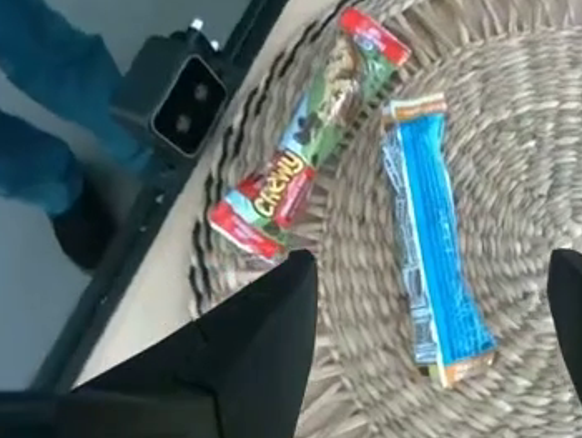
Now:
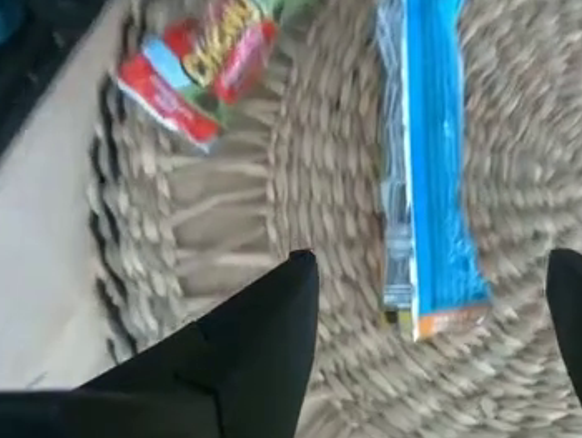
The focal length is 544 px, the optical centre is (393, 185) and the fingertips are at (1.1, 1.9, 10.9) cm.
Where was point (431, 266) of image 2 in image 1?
[446, 325]
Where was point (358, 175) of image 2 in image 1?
[385, 268]
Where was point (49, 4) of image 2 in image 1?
[154, 177]
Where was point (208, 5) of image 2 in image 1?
[267, 163]
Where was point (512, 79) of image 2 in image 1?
[489, 181]
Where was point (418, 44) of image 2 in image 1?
[413, 167]
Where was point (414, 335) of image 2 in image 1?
[443, 384]
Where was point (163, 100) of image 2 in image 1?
[241, 232]
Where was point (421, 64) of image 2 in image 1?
[418, 180]
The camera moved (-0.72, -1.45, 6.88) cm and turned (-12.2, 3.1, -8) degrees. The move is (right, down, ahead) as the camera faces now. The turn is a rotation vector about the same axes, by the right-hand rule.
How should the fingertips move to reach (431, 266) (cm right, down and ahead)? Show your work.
Same point in image 1: (446, 325)
Lens distortion: small
Without the rotation = (446, 325) rotated by (12.2, -3.1, 8) degrees = (404, 210)
Disparity in y = 210 - 266 = -56 px
Pixels from centre = 210 - 185 = 25 px
Depth = (focal length × move down - pixels from centre × move ahead) / disparity = (544 × (-1.45) - 25 × 6.88) / (-56) = (-788.8 - 172) / (-56) = -960.8 / (-56) = 17.2 cm
Right of the camera = (x - centre x) × depth / focal length = (431 - 393) × 17.2 / 544 = 1.2 cm
Down from the camera = (y - centre y) × depth / focal length = (266 - 185) × 17.2 / 544 = 2.6 cm
Offset = (right, down, depth) - fingertips = (1.2, 2.6, 17.2) - (1.1, 1.9, 10.9) = (0.1, 0.7, 6.3) cm
Is that point where the fingertips would close? no
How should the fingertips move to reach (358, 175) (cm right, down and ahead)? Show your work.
Same point in image 1: (385, 268)
Lens distortion: small
Without the rotation = (385, 268) rotated by (12.2, -3.1, 8) degrees = (352, 148)
Disparity in y = 148 - 175 = -27 px
Pixels from centre = 148 - 185 = -37 px
Depth = (focal length × move down - pixels from centre × move ahead) / disparity = (544 × (-1.45) - (-37) × 6.88) / (-27) = (-788.8 - (-254.56)) / (-27) = -534.24 / (-27) = 19.8 cm
Right of the camera = (x - centre x) × depth / focal length = (358 - 393) × 19.8 / 544 = -1.3 cm
Down from the camera = (y - centre y) × depth / focal length = (175 - 185) × 19.8 / 544 = -0.4 cm
Offset = (right, down, depth) - fingertips = (-1.3, -0.4, 19.8) - (1.1, 1.9, 10.9) = (-2.4, -2.3, 8.9) cm
Is that point where the fingertips would close? no
